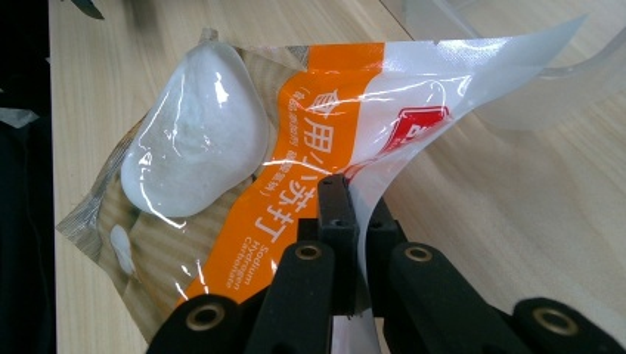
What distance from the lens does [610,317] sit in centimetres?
11.3

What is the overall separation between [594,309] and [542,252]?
23 millimetres

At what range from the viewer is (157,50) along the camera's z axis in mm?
242

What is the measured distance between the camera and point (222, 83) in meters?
0.158

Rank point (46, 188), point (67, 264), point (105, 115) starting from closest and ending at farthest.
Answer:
point (67, 264) < point (105, 115) < point (46, 188)

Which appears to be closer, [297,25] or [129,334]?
[129,334]

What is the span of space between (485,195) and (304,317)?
0.385 ft

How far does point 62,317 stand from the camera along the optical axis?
0.563 feet

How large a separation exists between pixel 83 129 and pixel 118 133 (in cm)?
3.5

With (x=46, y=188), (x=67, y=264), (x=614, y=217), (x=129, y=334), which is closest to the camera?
(x=614, y=217)

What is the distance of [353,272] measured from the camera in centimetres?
7.8

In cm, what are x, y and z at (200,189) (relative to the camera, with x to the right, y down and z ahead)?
(-5.7, 0.6, 16.2)

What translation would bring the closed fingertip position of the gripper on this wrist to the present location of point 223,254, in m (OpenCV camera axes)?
(-0.049, 0.028, 0.032)

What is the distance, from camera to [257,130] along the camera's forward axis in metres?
0.157

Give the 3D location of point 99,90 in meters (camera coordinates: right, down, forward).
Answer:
(-0.161, -0.065, 0.241)

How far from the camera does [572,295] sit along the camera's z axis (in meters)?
0.118

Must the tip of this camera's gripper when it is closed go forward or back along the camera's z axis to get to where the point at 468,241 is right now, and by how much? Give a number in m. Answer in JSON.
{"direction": "forward", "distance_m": 0.022}

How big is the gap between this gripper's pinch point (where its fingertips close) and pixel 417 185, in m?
0.054

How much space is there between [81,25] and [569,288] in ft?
1.266

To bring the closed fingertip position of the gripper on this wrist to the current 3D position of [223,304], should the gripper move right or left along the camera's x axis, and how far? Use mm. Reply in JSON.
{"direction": "left", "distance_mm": 25}

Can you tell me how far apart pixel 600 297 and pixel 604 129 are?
0.072 metres

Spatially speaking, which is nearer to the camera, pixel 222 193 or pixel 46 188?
pixel 222 193

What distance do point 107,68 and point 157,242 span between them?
0.172 metres

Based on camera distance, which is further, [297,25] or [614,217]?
[297,25]

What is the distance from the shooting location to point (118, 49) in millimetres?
256

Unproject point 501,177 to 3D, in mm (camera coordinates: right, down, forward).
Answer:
(83, 0, 141)

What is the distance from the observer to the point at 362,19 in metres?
0.199
